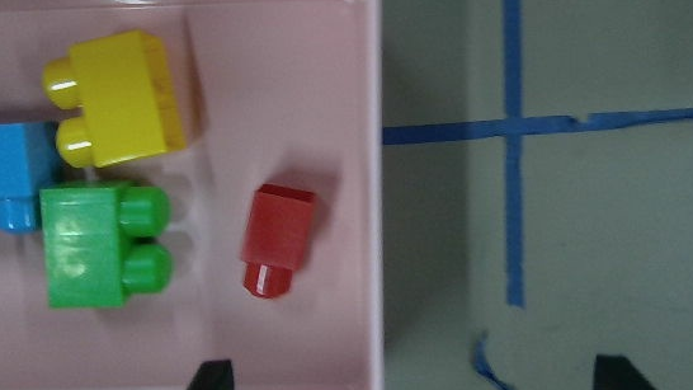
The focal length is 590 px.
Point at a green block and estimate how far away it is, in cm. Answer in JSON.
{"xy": [100, 263], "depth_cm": 30.4}
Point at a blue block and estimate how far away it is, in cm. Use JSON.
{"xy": [6, 161], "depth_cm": 29.8}
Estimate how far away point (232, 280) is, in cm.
34.1
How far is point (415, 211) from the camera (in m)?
0.34
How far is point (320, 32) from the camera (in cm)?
32.4
